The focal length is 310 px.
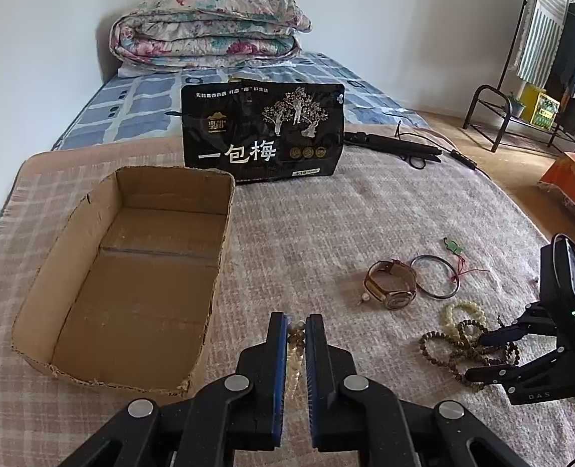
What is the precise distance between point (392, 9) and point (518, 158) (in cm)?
130.5

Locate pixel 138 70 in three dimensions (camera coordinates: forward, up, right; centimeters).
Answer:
(92.3, 59.7, -54.4)

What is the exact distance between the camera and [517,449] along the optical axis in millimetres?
190

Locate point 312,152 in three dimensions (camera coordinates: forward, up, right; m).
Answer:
(0.454, 0.122, 0.037)

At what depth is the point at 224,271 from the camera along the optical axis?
33.2cm

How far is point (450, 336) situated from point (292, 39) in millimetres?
1146

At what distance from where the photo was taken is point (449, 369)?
0.866ft

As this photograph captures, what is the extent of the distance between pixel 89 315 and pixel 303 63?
51.46 inches

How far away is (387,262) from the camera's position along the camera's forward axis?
34.3cm

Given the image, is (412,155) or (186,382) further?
(412,155)

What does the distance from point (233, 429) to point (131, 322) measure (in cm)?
24.3

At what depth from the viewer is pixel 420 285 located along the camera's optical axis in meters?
0.338

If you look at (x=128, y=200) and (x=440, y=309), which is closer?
(x=440, y=309)

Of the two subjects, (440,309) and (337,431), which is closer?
(337,431)

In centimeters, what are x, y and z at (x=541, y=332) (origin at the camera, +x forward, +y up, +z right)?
(23.1, -10.2, 26.8)

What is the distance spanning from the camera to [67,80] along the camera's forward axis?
0.602 m

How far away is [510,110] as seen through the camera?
4.731 ft

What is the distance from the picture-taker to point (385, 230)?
40.8cm

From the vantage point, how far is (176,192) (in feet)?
1.233

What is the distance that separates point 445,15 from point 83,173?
7.024 feet

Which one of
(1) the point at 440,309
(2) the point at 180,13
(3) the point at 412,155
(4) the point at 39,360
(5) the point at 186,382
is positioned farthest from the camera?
(2) the point at 180,13

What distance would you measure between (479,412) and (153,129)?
2.379 ft

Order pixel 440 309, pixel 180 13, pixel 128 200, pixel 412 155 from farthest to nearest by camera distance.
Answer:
pixel 180 13, pixel 412 155, pixel 128 200, pixel 440 309
